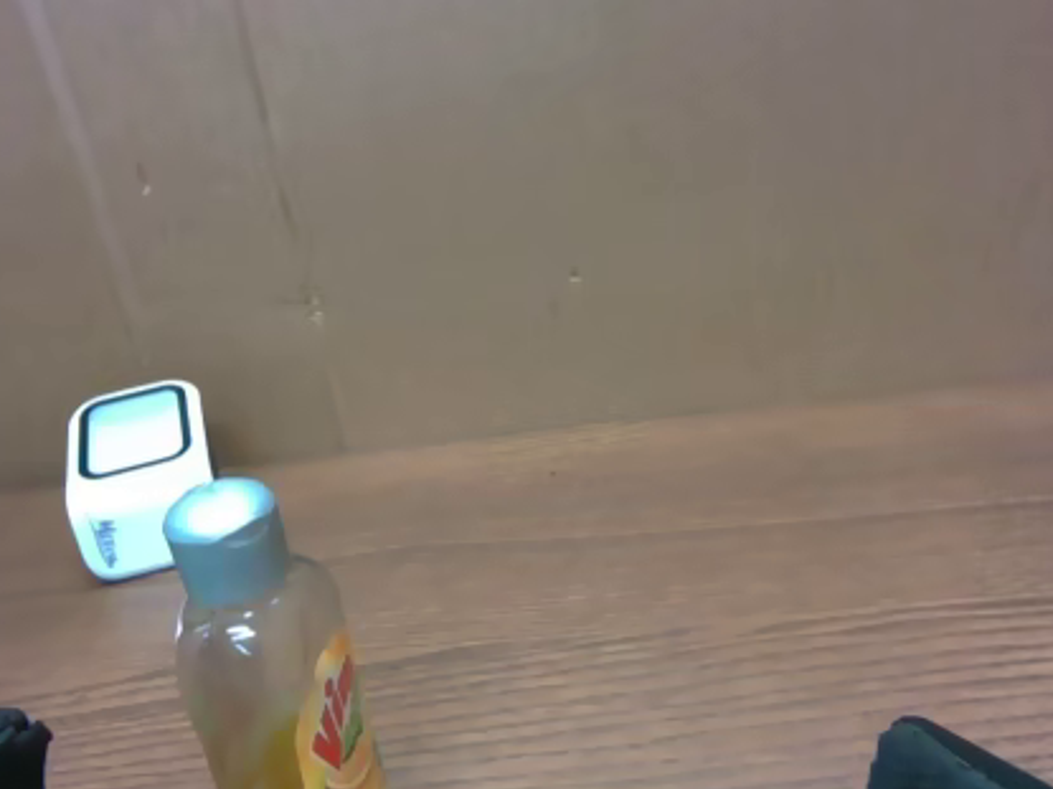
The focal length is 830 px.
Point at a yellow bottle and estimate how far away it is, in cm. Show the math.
Pixel: (270, 683)
Endpoints: (197, 729), (357, 681)
Span in the image = √((357 - 197)² + (729 - 681)²) = 167 px
Real span ≈ 4.8 cm
Depth = focal length × real span / span in the image = 830 × 4.8 / 167 = 23.9 cm
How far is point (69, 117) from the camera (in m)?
0.569
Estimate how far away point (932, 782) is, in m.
0.083
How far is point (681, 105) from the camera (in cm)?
53.7
